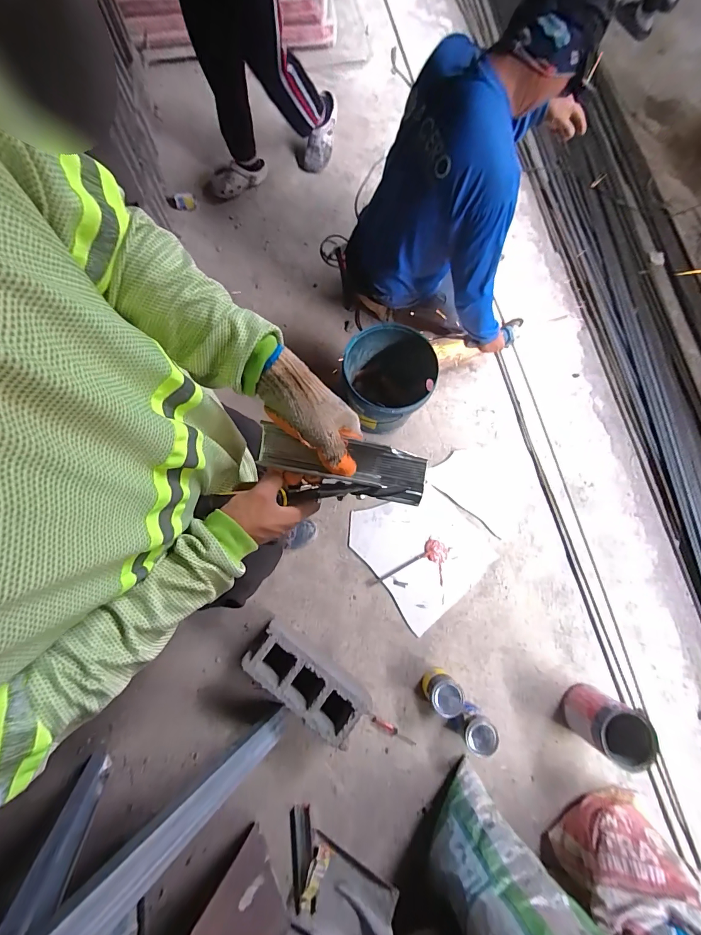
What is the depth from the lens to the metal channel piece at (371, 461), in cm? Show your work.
Opposite edges: (259, 456), (424, 489)
Actual size across the view ≈ 19.3 cm
Size in pixels = sqrt((424 - 259)^2 + (489 - 456)^2) = 168 px
Focal length ≈ 360 px
Depth = focal length * actual size / size in pixels = 360 * 19.3 / 168 = 41.4 cm
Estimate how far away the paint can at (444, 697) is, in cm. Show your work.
Opposite edges: (425, 672), (460, 715)
Actual size across the view ≈ 18.1 cm
Size in pixels = sqrt((460 - 425)^2 + (715 - 672)^2) = 55 px
Depth = focal length * actual size / size in pixels = 360 * 18.1 / 55 = 118.5 cm
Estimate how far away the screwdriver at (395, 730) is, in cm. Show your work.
Opposite edges: (370, 718), (416, 743)
Actual size across the view ≈ 17.4 cm
Size in pixels = sqrt((416 - 370)^2 + (743 - 718)^2) = 52 px
Depth = focal length * actual size / size in pixels = 360 * 17.4 / 52 = 120.5 cm
